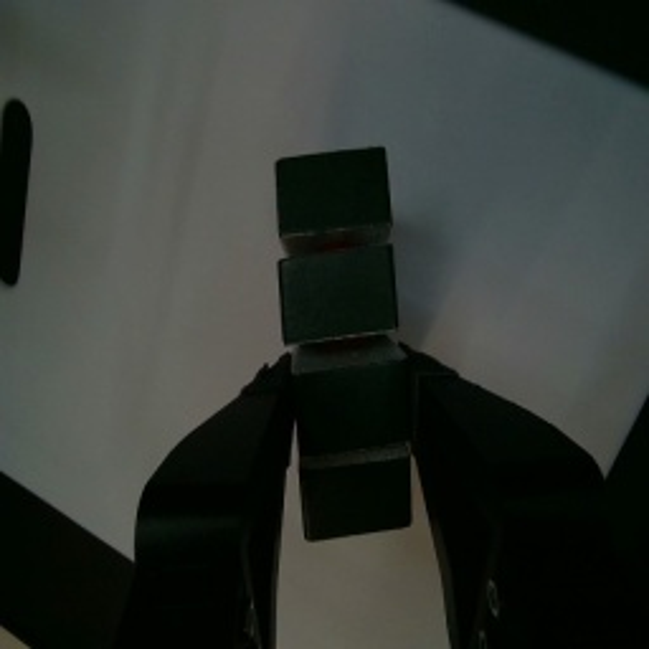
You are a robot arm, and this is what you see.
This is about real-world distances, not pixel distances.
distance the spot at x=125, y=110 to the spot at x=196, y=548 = 19.4 cm
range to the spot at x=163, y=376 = 22.6 cm
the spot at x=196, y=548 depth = 7.0 cm
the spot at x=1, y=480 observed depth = 25.3 cm
